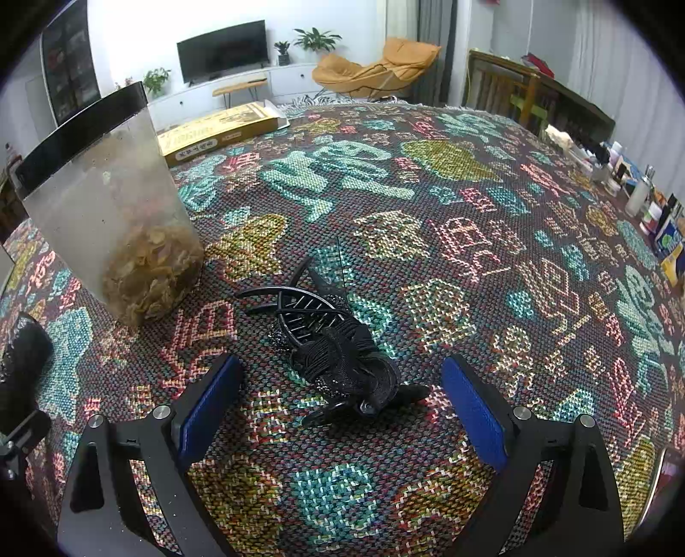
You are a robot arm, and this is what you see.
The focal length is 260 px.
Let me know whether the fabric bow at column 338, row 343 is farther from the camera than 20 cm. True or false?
False

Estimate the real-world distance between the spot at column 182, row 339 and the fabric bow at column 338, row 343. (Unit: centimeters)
Around 8.5 cm

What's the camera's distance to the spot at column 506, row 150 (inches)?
Around 10.8 in

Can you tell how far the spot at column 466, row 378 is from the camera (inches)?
Around 3.4 in

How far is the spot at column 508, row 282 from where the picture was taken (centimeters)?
Around 14.1 cm

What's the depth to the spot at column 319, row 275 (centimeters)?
Around 14.7 cm

